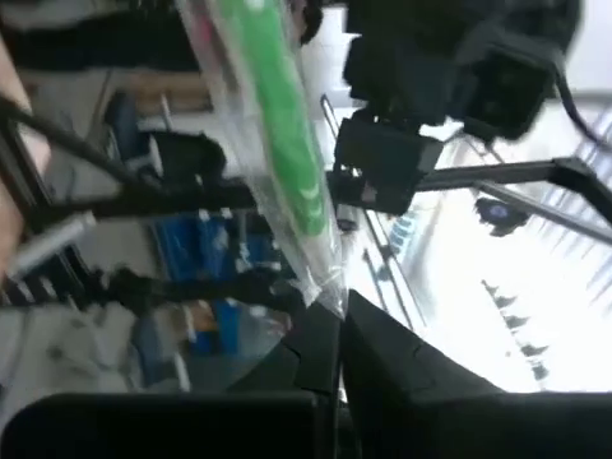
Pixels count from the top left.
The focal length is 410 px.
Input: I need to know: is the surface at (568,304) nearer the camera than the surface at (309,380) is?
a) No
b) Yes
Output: a
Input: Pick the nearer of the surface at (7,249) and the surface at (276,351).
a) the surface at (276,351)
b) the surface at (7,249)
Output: a
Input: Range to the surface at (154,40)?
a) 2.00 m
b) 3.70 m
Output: a
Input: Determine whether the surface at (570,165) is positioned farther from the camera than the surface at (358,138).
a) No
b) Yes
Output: b
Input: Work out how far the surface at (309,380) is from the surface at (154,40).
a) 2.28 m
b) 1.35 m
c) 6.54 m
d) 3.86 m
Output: a
